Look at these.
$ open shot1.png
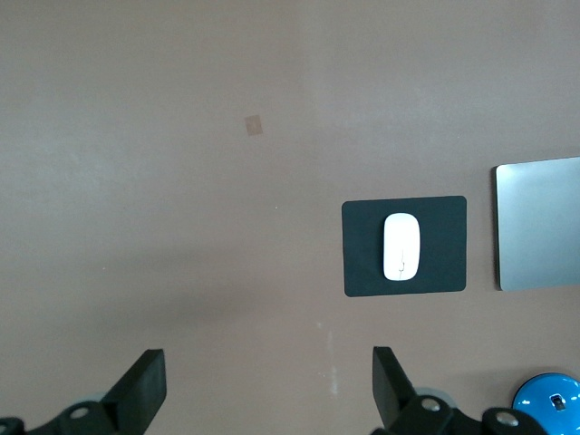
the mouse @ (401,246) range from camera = 57 centimeters
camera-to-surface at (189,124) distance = 56 centimeters
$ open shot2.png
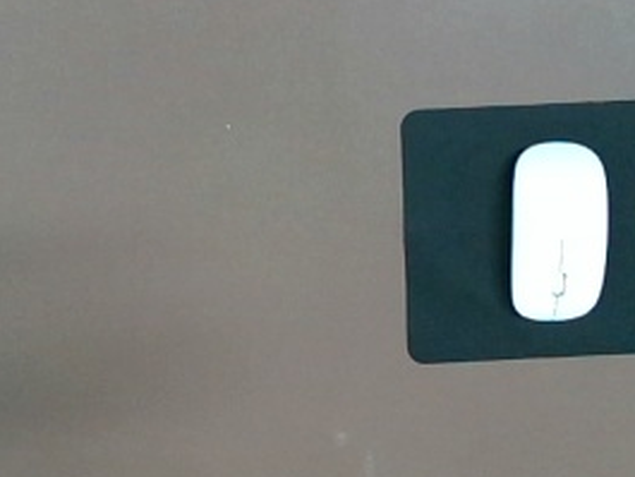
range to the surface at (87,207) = 58 centimeters
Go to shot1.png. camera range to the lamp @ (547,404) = 60 centimeters
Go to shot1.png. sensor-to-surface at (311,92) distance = 56 centimeters
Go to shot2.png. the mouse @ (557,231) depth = 58 centimeters
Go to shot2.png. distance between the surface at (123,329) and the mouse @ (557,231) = 28 centimeters
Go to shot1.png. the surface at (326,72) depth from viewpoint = 55 centimeters
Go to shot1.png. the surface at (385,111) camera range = 56 centimeters
